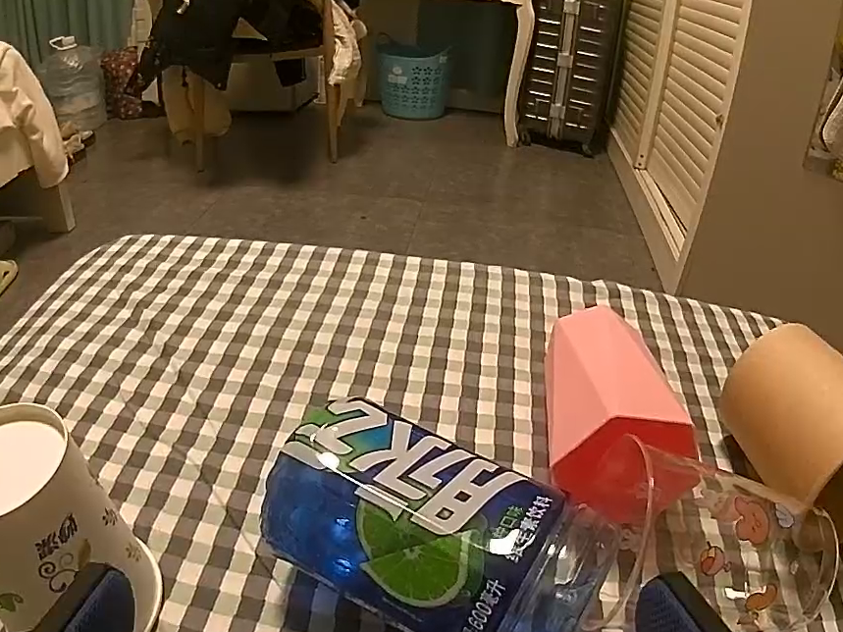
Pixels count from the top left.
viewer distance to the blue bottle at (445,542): 16.8cm
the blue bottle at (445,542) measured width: 5.8cm
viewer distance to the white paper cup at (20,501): 14.6cm
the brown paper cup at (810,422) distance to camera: 21.6cm
